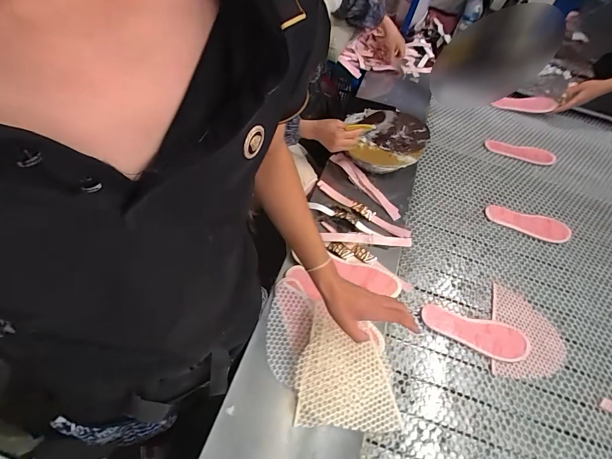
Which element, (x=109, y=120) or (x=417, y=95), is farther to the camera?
(x=417, y=95)

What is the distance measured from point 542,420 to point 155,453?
1116 mm

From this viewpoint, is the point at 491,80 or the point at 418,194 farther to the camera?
the point at 491,80

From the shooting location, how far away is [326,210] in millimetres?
826

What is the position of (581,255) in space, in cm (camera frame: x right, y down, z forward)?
(74.9, 7.2, 90.8)

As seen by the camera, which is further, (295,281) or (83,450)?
(83,450)

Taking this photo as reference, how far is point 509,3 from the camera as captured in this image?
1.118 m

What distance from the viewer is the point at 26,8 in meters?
0.139

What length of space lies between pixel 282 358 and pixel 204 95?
0.525 meters

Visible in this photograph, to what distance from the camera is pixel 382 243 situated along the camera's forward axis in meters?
0.794

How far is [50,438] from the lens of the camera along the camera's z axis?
3.488 feet

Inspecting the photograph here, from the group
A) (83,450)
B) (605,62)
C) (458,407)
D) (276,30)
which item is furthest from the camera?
(605,62)

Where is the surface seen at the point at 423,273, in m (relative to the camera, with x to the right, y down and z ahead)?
(0.281, 0.104, 0.798)

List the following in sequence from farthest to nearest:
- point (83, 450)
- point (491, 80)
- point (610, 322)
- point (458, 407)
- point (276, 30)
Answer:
point (491, 80)
point (83, 450)
point (610, 322)
point (458, 407)
point (276, 30)

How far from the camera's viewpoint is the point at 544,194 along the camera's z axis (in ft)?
3.327

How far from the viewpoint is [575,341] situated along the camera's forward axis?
744mm

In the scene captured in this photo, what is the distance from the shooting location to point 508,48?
3.996 ft

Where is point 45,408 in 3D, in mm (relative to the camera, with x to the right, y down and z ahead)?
(-858, 589, 1100)

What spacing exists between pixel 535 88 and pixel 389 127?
0.787 m

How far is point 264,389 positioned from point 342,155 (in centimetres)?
61.5

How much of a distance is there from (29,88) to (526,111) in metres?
1.510

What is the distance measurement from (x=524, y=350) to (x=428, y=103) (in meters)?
0.834

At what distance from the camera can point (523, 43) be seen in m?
1.192
